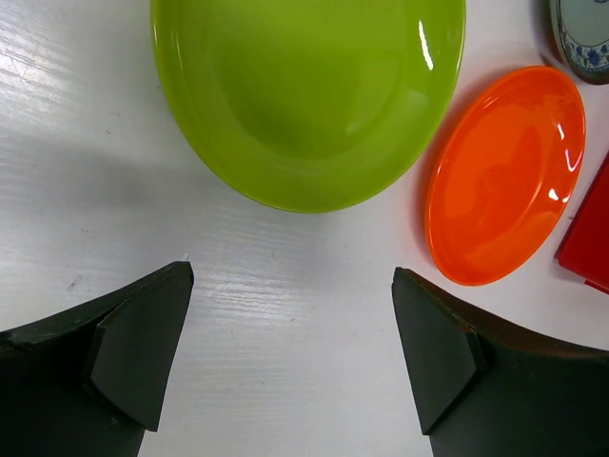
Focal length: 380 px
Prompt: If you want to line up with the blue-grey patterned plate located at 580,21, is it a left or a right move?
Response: right

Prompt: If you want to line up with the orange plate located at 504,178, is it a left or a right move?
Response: right

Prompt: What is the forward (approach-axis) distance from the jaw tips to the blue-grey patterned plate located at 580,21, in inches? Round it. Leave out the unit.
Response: 7

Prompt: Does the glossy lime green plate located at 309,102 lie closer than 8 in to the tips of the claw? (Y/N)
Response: Y

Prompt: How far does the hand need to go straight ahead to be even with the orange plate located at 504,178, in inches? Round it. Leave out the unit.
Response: 5

